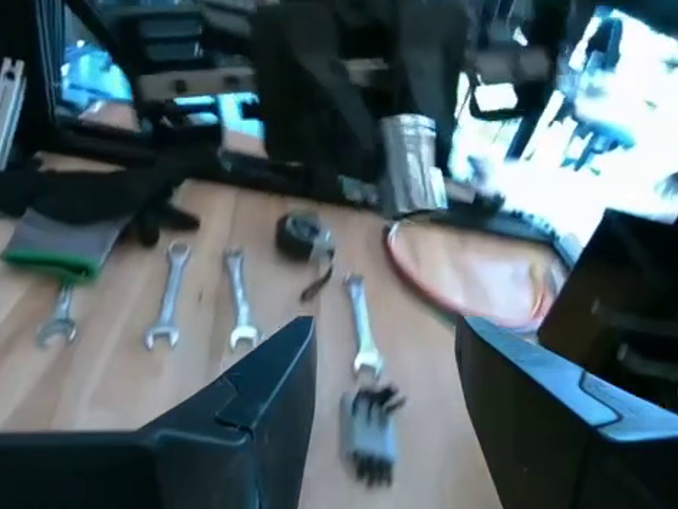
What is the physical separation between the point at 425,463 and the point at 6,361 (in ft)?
1.090

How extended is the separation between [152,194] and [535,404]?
494mm

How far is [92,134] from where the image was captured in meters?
0.617

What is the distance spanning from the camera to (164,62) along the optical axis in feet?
0.607

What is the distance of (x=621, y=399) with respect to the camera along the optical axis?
0.065m

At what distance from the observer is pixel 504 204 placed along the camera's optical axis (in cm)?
75.6

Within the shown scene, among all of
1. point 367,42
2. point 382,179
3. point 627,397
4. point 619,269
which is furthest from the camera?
point 619,269

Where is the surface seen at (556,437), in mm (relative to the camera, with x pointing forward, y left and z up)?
(64, -31, -26)

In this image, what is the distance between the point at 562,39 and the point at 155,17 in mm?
165

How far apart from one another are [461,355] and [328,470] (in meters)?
0.280

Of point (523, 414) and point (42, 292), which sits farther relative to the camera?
point (42, 292)

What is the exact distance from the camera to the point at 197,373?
0.384 metres

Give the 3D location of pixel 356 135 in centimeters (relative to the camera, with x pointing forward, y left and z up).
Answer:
(13.7, -0.5, 3.5)

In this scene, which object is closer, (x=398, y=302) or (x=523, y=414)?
(x=523, y=414)

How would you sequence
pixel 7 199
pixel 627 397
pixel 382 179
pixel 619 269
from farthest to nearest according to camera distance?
pixel 7 199 → pixel 619 269 → pixel 382 179 → pixel 627 397

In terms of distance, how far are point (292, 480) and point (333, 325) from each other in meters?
0.387

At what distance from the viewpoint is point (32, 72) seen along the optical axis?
1.759ft

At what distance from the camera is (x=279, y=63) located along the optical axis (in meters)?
0.170

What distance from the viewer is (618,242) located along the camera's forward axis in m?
0.333

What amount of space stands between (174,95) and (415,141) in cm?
10.8

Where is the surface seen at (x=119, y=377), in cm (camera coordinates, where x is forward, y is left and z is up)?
(36.3, 17.1, -9.6)

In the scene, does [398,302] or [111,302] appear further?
[398,302]

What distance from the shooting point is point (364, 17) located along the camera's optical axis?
0.183 metres
